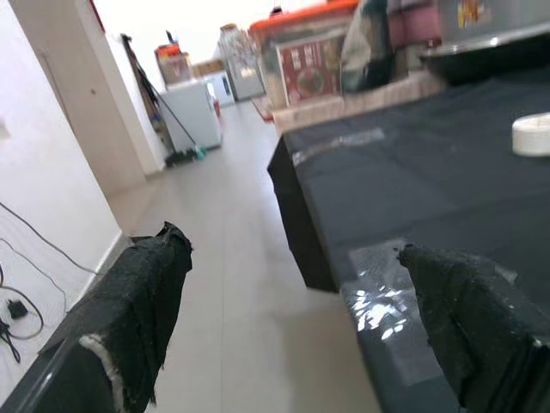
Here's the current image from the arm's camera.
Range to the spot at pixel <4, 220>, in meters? 1.259 meters
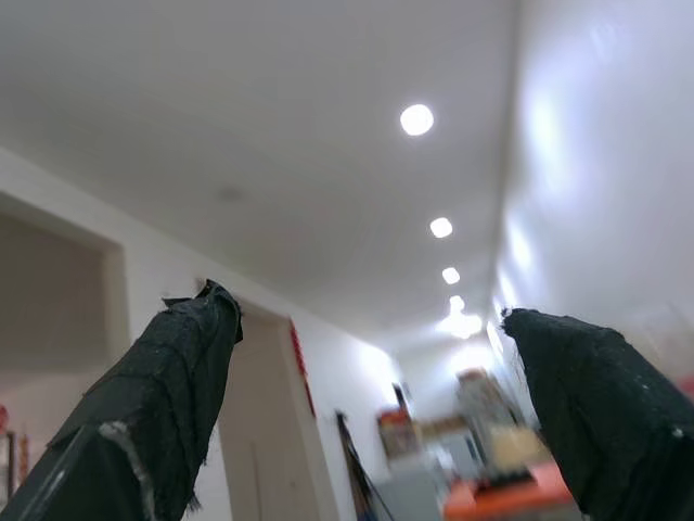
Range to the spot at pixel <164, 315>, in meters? 0.080 meters
